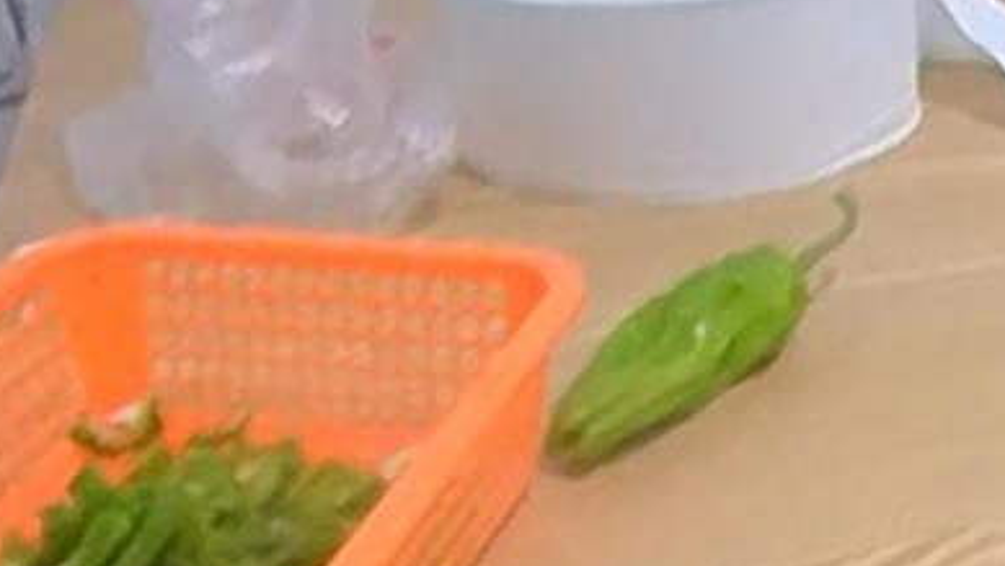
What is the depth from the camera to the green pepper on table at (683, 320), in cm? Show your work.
Opposite edges: (549, 425), (856, 227)
Physical size parallel to the image plane ≈ 12.8 cm
Size in the image = √((856 − 549)² + (425 − 227)²) = 365 px
Focal length ≈ 1910 px
Depth = focal length × physical size ÷ size in the image = 1910 × 12.8 ÷ 365 = 67.0 cm
